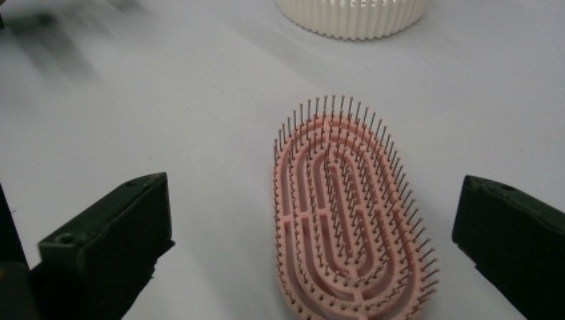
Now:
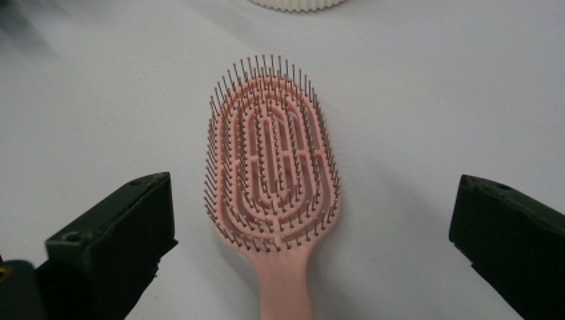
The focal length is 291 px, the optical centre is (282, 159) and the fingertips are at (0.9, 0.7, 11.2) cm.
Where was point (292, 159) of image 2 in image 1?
[367, 215]
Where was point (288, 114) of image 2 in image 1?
[358, 160]
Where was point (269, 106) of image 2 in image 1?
[336, 150]
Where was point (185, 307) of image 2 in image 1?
out of view
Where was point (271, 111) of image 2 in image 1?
[338, 156]
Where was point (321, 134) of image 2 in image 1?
[395, 184]
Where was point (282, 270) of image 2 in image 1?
out of view
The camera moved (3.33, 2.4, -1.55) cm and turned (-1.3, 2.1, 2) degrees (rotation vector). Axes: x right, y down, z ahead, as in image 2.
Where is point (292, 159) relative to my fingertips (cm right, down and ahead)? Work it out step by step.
Same point in image 1: (367, 215)
Lens distortion: small
With the camera's turn undone = (367, 215) rotated by (1.3, -2.1, -2) degrees = (357, 205)
Disparity in x = 357 - 292 = 65 px
Pixels from centre = 357 - 282 = 75 px
Depth = (focal length · move right - pixels from centre · move ahead) / disparity = (291 · 3.33 - 75 · (-1.55)) / 65 = (969.03 - (-116.25)) / 65 = 1085.28 / 65 = 16.7 cm
Right of the camera = (x - centre x) · depth / focal length = (292 - 282) · 16.7 / 291 = 0.6 cm
Down from the camera = (y - centre y) · depth / focal length = (159 - 159) · 16.7 / 291 = 0.0 cm
From the fingertips = (right, down, depth) - fingertips = (0.6, 0.0, 16.7) - (0.9, 0.7, 11.2) = (-0.3, -0.7, 5.5) cm
Between the fingers? no
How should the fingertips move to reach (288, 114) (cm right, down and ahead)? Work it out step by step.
Same point in image 1: (358, 160)
Lens distortion: small
With the camera's turn undone = (358, 160) rotated by (1.3, -2.1, -2) degrees = (347, 151)
Disparity in x = 347 - 288 = 59 px
Pixels from centre = 347 - 282 = 65 px
Depth = (focal length · move right - pixels from centre · move ahead) / disparity = (291 · 3.33 - 65 · (-1.55)) / 59 = (969.03 - (-100.75)) / 59 = 1069.78 / 59 = 18.1 cm
Right of the camera = (x - centre x) · depth / focal length = (288 - 282) · 18.1 / 291 = 0.4 cm
Down from the camera = (y - centre y) · depth / focal length = (114 - 159) · 18.1 / 291 = -2.8 cm
From the fingertips = (right, down, depth) - fingertips = (0.4, -2.8, 18.1) - (0.9, 0.7, 11.2) = (-0.5, -3.5, 6.9) cm
Between the fingers? no
